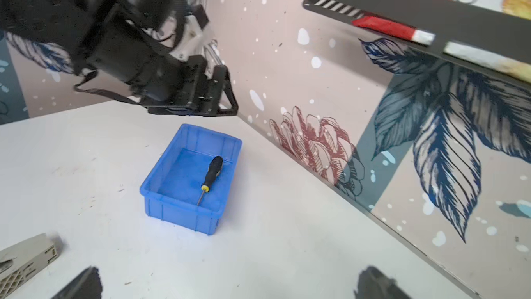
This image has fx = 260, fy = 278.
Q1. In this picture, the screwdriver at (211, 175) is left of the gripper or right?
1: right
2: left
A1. 2: left

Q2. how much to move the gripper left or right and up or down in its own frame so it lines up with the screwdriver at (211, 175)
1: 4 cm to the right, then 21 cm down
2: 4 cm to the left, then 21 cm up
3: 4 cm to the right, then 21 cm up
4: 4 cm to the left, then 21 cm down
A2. 4: 4 cm to the left, then 21 cm down

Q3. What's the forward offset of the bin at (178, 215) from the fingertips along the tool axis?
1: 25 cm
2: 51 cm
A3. 1: 25 cm

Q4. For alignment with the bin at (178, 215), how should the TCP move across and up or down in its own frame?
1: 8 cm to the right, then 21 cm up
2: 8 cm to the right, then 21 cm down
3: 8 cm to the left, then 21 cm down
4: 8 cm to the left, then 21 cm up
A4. 3: 8 cm to the left, then 21 cm down

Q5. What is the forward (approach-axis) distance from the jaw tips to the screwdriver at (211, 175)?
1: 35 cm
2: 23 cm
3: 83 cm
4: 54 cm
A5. 1: 35 cm

